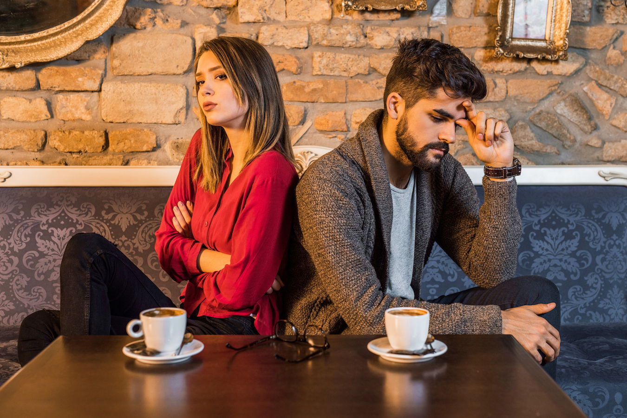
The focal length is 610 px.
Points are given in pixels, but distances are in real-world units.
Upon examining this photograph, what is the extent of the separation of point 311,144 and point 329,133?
85mm

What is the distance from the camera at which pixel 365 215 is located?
1.57 meters

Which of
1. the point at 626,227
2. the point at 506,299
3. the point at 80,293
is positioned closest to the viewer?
the point at 80,293

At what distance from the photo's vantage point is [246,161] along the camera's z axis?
167 centimetres

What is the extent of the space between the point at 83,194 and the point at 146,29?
0.67 metres

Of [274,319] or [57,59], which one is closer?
[274,319]

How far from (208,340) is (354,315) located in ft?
1.29

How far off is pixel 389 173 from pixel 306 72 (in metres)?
0.80

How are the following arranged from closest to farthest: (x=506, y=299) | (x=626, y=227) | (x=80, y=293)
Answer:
(x=80, y=293) < (x=506, y=299) < (x=626, y=227)

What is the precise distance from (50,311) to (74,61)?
3.59 feet

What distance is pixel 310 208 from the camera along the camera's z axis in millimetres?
1492

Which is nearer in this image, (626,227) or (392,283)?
(392,283)

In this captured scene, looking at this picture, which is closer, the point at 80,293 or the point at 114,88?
the point at 80,293

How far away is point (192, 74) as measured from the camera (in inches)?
91.4

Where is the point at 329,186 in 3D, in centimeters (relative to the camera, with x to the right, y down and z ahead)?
(4, -6, 150)

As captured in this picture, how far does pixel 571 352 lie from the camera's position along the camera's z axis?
1862 mm

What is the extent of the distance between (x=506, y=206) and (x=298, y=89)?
3.32 feet

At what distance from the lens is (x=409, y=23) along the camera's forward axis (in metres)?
2.34

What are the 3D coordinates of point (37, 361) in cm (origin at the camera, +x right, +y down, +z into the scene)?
(-47, 26, 103)

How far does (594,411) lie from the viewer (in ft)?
5.51

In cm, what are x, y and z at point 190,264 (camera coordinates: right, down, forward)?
(-34, 16, 168)

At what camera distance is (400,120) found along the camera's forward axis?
1.66 metres

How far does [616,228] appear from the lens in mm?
2197
